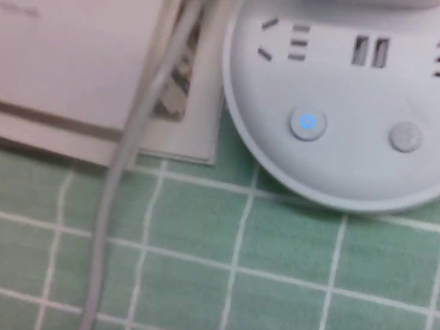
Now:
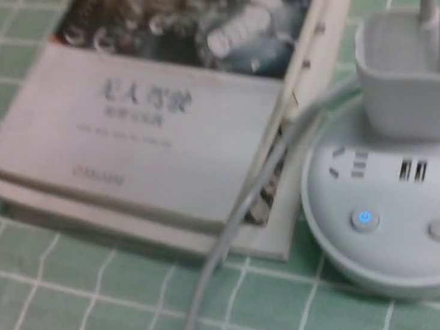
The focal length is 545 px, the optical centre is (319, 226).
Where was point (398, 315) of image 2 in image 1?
[351, 235]
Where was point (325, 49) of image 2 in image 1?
out of view
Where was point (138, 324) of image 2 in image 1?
[37, 245]
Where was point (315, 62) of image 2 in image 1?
out of view
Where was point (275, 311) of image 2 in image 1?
[204, 230]
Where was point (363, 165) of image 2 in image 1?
[303, 43]
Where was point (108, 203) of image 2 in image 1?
out of view
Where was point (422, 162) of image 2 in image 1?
[382, 40]
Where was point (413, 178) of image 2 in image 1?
[371, 62]
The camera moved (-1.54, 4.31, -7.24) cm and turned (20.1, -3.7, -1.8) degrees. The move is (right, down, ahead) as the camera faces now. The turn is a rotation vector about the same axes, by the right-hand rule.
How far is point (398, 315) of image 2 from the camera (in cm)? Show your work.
Same point in image 1: (351, 235)
Lens distortion: small
Corrected for the turn = (351, 235) rotated by (-20.1, 3.7, 1.8) degrees = (387, 438)
Parallax in y = 438 − 315 = 123 px
Pixels from centre = 438 − 226 = 212 px
Depth = (focal length × move down − pixels from centre × move ahead) / parallax = (545 × 4.31 − 212 × (-7.24)) / 123 = (2348.95 − (-1534.88)) / 123 = 3883.83 / 123 = 31.6 cm
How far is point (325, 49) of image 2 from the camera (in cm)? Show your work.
Same point in image 1: out of view, so can't triangulate
Depth by eye ≈ 39.3 cm
